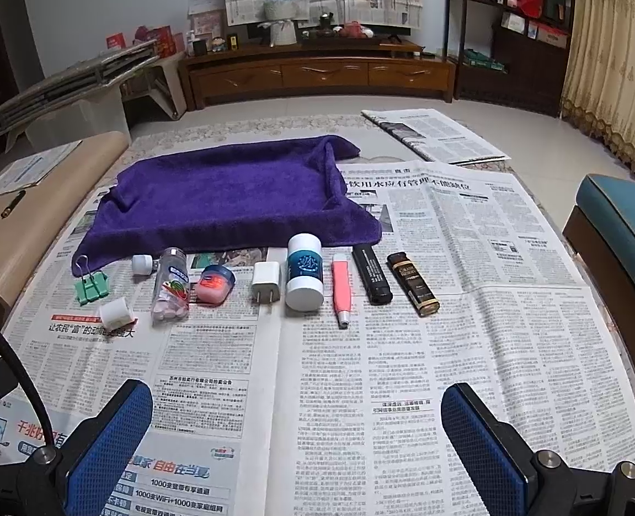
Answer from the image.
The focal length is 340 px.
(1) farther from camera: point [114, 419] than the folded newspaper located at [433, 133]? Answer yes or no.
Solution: No.
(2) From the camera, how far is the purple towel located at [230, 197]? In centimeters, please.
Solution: ~46.5 cm.
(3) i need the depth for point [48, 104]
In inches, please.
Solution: ~42.9 in.
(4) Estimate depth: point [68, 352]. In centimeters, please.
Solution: ~28.5 cm.
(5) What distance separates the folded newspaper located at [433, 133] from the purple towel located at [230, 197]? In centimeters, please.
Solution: ~43.0 cm.
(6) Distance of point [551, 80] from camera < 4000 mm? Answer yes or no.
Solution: Yes.
